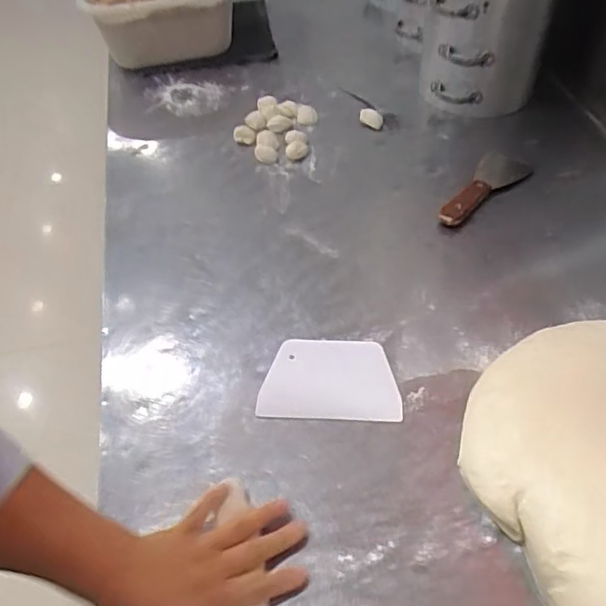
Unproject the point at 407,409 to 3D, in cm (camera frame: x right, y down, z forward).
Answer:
(10.8, 11.1, 60.2)

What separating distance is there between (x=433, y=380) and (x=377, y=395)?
0.217ft

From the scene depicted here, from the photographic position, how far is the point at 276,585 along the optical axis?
1.613 ft

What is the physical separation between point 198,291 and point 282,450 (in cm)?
25.0

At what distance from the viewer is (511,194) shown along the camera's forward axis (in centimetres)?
82.4

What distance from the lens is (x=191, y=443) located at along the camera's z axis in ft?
1.951

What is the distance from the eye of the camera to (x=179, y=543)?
18.90 inches

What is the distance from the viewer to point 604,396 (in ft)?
1.761

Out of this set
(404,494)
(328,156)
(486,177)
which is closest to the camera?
(404,494)

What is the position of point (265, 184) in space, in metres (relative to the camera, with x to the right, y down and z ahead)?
(-0.056, -0.176, 0.866)

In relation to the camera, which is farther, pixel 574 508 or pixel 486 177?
pixel 486 177

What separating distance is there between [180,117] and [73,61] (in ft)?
0.940

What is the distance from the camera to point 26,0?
1.169 m

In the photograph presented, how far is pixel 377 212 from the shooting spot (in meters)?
0.821

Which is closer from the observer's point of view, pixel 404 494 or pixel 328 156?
pixel 404 494

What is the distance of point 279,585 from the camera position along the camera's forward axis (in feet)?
1.614

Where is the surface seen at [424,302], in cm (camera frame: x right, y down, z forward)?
(14.6, 0.0, 70.1)

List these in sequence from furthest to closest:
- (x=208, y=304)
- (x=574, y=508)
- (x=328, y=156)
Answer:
(x=328, y=156)
(x=208, y=304)
(x=574, y=508)

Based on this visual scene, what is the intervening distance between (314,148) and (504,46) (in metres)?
0.365

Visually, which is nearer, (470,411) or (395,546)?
(395,546)

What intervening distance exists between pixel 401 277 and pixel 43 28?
3.003 feet

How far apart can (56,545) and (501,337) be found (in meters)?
0.487

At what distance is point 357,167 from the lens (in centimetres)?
89.1
